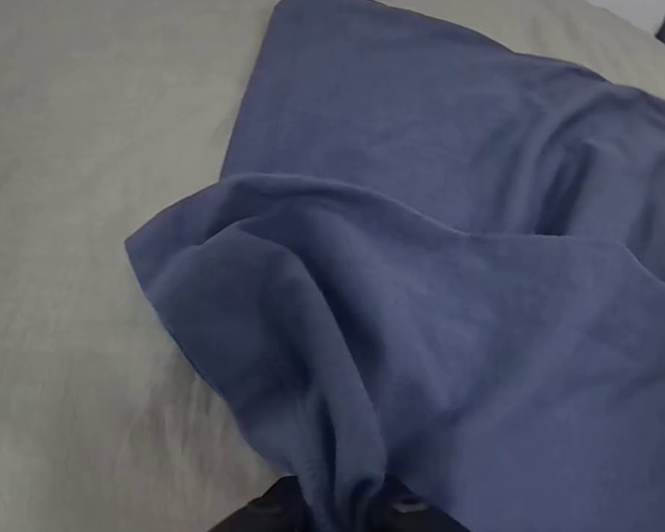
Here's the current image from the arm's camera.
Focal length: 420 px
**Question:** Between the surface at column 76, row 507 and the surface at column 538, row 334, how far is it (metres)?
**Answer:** approx 0.169 metres

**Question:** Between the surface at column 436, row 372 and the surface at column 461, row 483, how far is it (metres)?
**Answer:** approx 0.038 metres

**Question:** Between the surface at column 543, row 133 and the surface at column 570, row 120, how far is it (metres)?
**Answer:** approx 0.040 metres

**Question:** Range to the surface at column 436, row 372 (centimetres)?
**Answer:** Roughly 13.3 centimetres.

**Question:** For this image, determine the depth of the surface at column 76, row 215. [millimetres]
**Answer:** 149 millimetres from the camera.

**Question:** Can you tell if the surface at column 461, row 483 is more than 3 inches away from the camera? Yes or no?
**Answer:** yes

